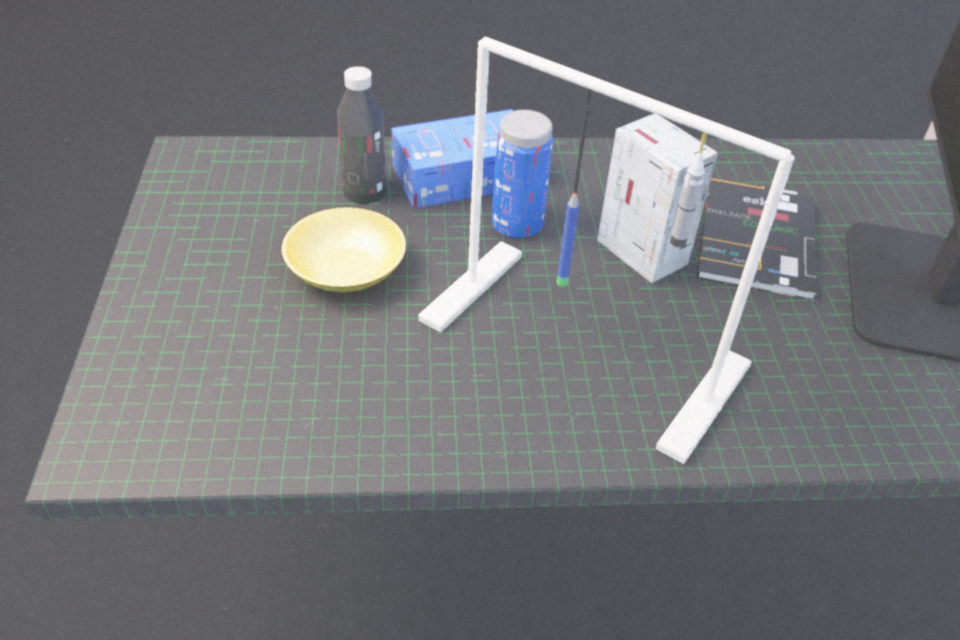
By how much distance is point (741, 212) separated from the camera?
1.143 meters

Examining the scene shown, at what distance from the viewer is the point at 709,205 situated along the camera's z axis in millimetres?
1151

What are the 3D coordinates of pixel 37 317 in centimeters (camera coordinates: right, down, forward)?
(-96.9, -0.5, 197.0)

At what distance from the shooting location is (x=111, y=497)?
0.813 m

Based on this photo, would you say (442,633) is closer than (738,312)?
No

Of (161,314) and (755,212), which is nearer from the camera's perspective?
(161,314)

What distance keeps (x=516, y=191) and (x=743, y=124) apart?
1830mm

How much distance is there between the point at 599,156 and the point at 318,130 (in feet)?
4.858

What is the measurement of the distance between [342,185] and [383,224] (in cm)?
11.5

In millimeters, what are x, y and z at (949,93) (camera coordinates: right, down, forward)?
(573, -277, 1099)

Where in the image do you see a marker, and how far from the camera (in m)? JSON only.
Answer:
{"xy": [688, 202], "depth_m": 0.782}

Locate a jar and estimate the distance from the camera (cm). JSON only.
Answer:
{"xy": [521, 173], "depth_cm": 103.1}

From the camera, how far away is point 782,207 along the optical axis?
1155mm

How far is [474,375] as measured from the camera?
36.95 inches

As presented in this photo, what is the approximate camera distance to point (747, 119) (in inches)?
105.86

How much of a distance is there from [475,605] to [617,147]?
868mm

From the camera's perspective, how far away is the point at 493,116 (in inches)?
46.87

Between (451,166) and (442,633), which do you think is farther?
(442,633)

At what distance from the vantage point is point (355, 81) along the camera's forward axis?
103.3 centimetres
